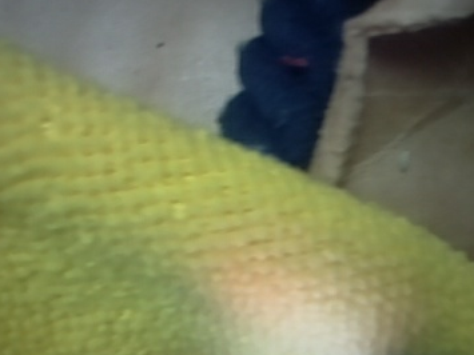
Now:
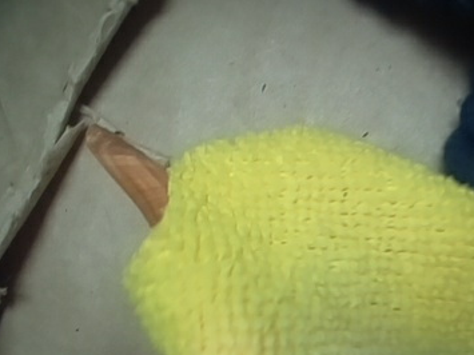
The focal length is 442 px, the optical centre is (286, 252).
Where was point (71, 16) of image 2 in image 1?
out of view
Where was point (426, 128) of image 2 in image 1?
[232, 37]
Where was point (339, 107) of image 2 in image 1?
[126, 10]
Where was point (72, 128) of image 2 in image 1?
out of view
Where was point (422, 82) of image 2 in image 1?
out of view
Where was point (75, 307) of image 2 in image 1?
out of view
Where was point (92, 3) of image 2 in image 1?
out of view
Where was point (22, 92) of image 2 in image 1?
out of view
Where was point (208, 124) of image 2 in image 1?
out of view
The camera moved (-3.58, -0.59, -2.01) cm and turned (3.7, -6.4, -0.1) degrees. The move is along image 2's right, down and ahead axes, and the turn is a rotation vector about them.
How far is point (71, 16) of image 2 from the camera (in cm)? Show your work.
Match in image 1: out of view, so can't triangulate
Depth ≈ 12.0 cm
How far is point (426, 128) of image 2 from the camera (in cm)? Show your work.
Match in image 1: (232, 37)
Lens distortion: small
Corrected for the turn = (232, 37) rotated by (-3.7, 6.4, 0.1) degrees = (283, 73)
Shift in x = 283 − 426 = -143 px
Pixels from centre = 283 − 286 = -3 px
Depth = (focal length × move right − pixels from centre × move ahead) / shift = (442 × (-3.58) − (-3) × (-2.01)) / (-143) = (-1582.36 − 6.03) / (-143) = -1588.39 / (-143) = 11.1 cm
